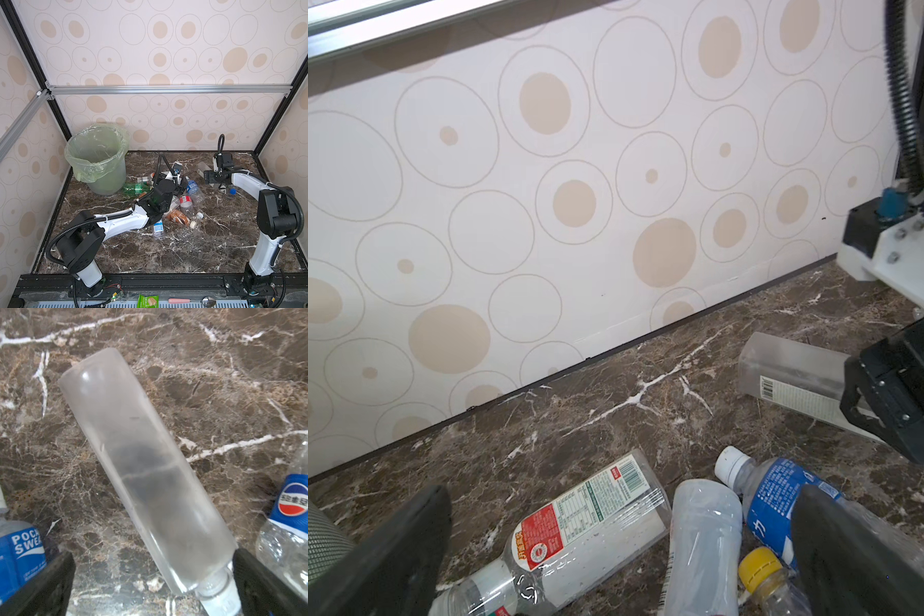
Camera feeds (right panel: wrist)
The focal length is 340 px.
Input: Along the viewing direction, how far away is point (695,418)?
(A) 40 centimetres
(B) 75 centimetres
(C) 263 centimetres
(D) 140 centimetres
Output: A
Input: Along the viewing direction, how far away is point (874,500)?
(A) 11 centimetres
(B) 29 centimetres
(C) 18 centimetres
Output: B
Input: Along the viewing direction, how far away is the red-white labelled bottle located at (586,522)?
(A) 14 centimetres
(B) 28 centimetres
Output: B
Input: Along the viewing direction, how far away is point (582,569)?
(A) 13 centimetres
(B) 27 centimetres
(C) 6 centimetres
Output: B
